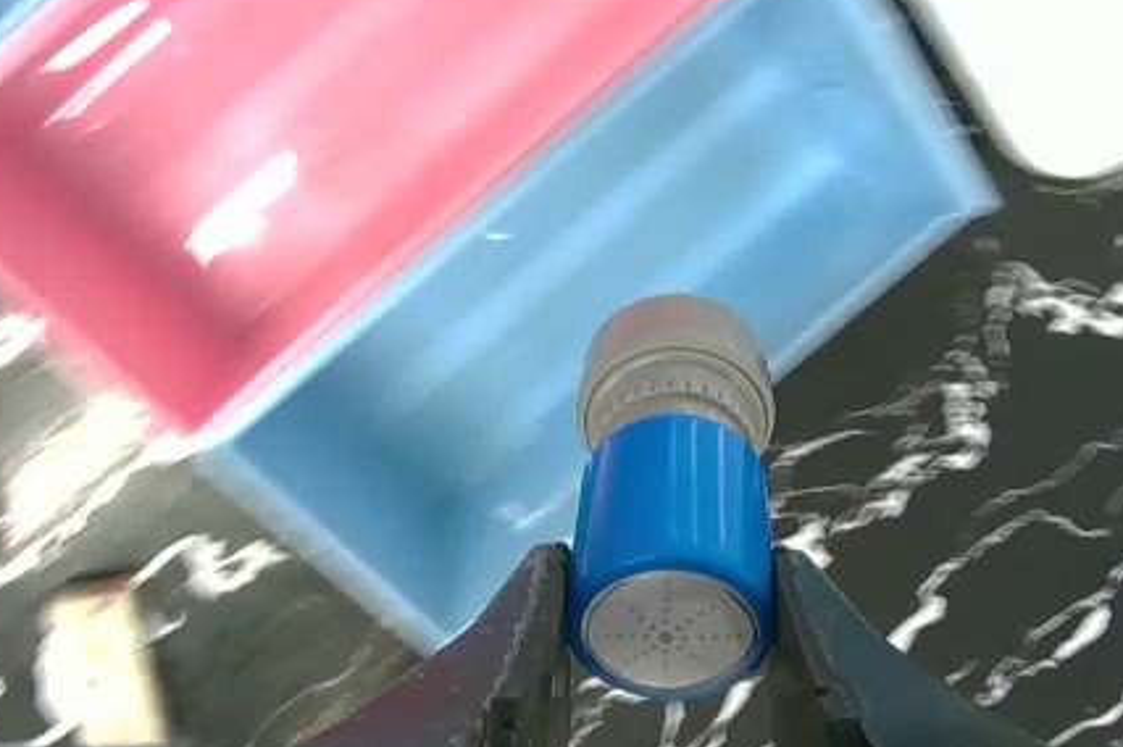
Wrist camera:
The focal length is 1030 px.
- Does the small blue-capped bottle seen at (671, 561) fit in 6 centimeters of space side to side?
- Yes
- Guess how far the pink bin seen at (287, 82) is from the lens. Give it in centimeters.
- Around 25.6 centimeters.
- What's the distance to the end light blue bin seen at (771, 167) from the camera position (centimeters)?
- It's roughly 29.7 centimeters from the lens.
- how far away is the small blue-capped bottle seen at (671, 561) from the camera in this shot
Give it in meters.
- Close to 0.122 meters.
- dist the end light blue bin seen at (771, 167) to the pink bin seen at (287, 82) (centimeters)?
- Close to 13.1 centimeters.
